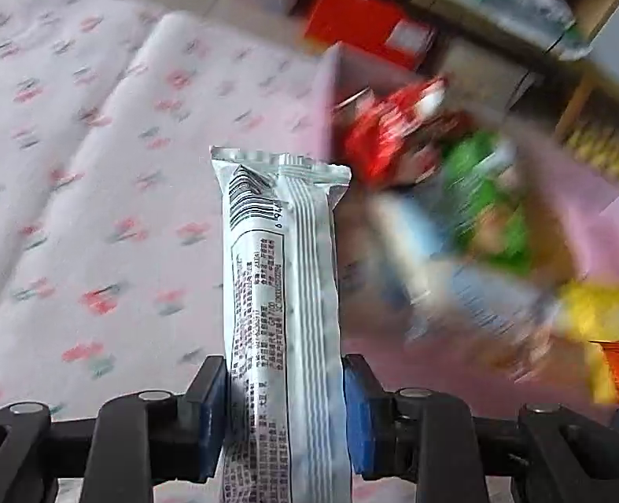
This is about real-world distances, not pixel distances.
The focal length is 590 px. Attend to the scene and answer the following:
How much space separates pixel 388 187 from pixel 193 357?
126mm

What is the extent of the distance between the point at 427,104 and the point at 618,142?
117.9 cm

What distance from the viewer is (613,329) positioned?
0.991 feet

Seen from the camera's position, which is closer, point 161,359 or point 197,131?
point 161,359

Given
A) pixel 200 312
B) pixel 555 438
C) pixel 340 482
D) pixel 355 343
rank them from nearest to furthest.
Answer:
pixel 555 438 → pixel 340 482 → pixel 355 343 → pixel 200 312

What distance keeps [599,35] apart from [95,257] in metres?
1.058

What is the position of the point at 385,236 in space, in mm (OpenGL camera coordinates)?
(36, 7, -278)

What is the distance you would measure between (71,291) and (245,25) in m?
0.895

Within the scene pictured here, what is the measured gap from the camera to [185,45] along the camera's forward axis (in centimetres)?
35.8

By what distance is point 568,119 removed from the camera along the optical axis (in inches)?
45.87

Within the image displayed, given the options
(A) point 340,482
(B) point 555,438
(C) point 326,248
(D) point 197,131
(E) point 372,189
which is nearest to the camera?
(B) point 555,438

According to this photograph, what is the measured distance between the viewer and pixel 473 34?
1.026 metres

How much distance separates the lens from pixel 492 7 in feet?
3.121

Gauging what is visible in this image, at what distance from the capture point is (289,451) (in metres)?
0.130

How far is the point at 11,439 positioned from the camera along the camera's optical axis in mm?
80

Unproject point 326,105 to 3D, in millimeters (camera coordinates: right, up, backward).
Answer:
(9, 74, -291)

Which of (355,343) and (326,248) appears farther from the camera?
(355,343)

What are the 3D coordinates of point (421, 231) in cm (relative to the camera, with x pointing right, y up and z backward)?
(5.2, 0.9, -27.1)

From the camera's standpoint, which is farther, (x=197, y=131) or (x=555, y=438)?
(x=197, y=131)

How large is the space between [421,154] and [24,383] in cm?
20.9

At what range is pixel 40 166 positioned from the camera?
0.261 meters

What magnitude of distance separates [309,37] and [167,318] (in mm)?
926

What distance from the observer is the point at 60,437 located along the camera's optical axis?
8.9cm
